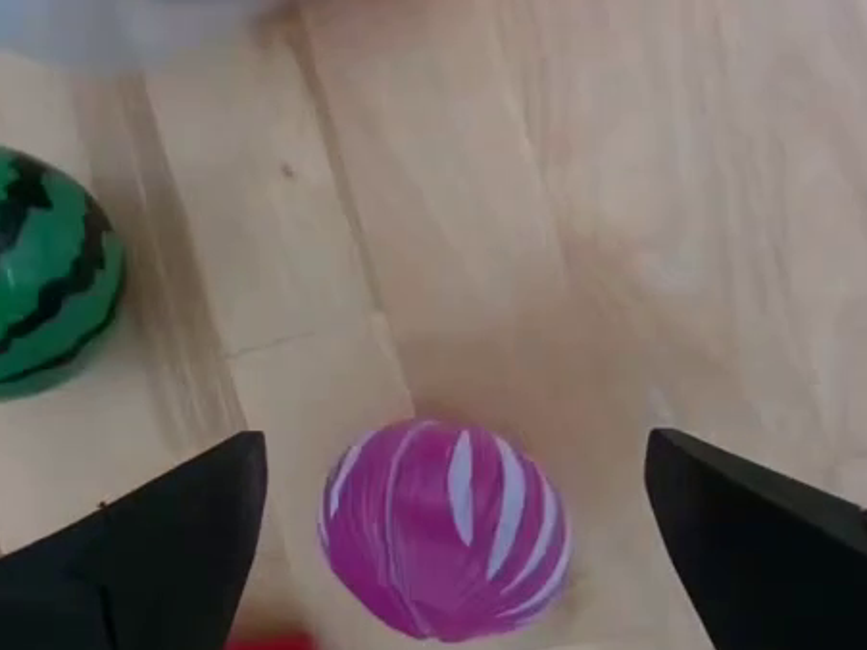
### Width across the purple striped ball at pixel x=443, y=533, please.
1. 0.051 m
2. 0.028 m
1

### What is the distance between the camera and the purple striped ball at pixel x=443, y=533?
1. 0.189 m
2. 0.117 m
2

